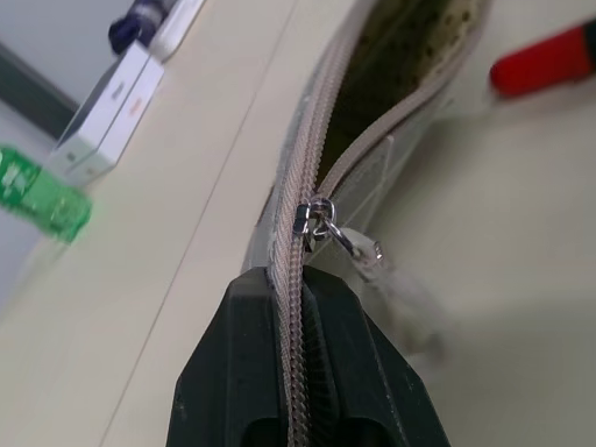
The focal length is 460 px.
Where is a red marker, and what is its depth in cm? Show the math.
Pixel: (576, 54)
Opposite edges: (547, 39), (564, 82)
Apparent size = sqrt((564 - 547)^2 + (82 - 39)^2) = 46 px
True size: about 1.7 cm
Depth = focal length * true size / apparent size = 460 * 1.7 / 46 = 17.0 cm
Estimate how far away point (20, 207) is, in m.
0.463
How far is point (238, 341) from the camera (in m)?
0.068
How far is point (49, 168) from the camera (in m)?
0.572
